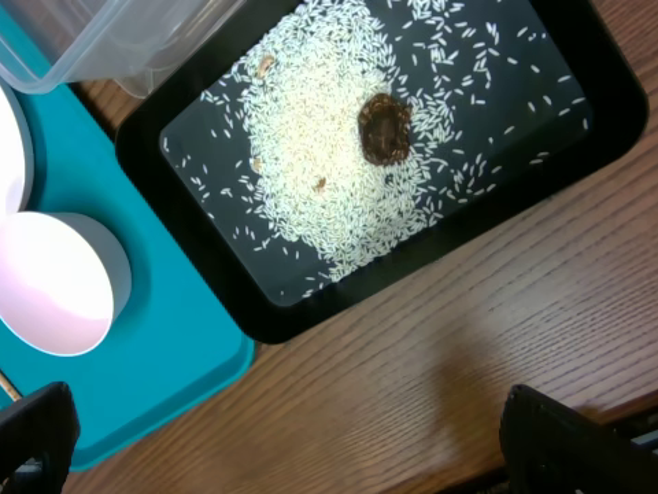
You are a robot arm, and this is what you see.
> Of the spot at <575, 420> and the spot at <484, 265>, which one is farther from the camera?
the spot at <484, 265>
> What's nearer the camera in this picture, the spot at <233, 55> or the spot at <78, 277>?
the spot at <233, 55>
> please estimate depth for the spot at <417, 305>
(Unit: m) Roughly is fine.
0.33 m
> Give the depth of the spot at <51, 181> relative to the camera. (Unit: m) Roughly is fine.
0.35 m
